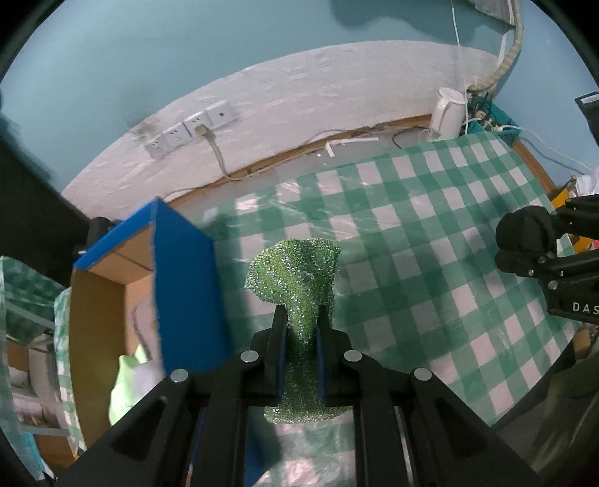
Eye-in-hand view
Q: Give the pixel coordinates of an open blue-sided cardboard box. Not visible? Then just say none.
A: (180, 277)
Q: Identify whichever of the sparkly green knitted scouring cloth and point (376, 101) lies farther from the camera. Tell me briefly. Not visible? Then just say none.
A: Point (376, 101), I'd say.
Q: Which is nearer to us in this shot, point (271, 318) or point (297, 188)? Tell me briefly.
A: That's point (271, 318).
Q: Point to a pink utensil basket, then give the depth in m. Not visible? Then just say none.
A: none
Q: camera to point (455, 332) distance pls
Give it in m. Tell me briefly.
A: Maybe 0.208m.
